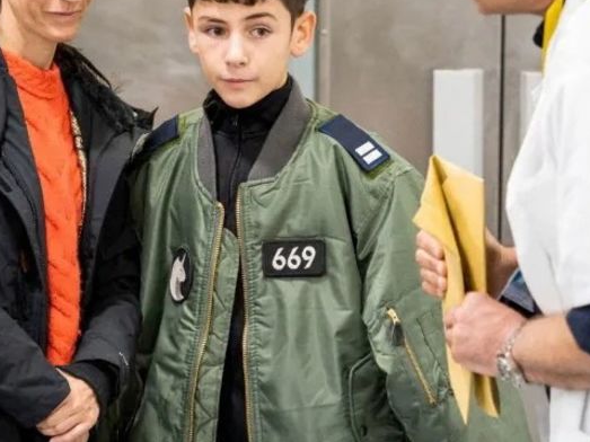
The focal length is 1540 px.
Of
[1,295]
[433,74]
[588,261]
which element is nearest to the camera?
[588,261]

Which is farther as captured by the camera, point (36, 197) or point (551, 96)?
point (36, 197)

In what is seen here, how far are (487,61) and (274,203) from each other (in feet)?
3.65

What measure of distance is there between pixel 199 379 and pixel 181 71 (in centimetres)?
119

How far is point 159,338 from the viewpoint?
255cm

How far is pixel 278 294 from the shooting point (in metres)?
2.48

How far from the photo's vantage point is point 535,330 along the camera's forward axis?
193cm

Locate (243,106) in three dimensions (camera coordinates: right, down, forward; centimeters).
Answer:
(-9, -19, 256)

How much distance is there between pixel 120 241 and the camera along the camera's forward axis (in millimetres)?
2571

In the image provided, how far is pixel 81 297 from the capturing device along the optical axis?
2.52 metres

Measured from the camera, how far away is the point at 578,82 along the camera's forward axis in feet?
5.90

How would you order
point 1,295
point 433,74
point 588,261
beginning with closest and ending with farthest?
point 588,261
point 1,295
point 433,74

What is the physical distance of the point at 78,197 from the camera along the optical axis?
2518 millimetres

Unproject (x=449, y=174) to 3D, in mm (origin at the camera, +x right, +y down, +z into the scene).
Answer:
(204, -62, 2046)

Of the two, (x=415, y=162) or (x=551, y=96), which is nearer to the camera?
(x=551, y=96)

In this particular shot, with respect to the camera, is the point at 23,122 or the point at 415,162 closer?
the point at 23,122

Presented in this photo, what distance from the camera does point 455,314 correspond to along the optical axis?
2.04m

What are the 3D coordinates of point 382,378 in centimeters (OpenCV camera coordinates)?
(14, 26, 251)

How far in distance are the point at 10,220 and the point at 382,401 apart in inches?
26.4

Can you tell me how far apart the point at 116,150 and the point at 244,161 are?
0.70 feet

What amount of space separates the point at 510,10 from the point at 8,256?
2.80 ft

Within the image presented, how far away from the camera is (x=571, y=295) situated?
1829 mm

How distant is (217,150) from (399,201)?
323 millimetres
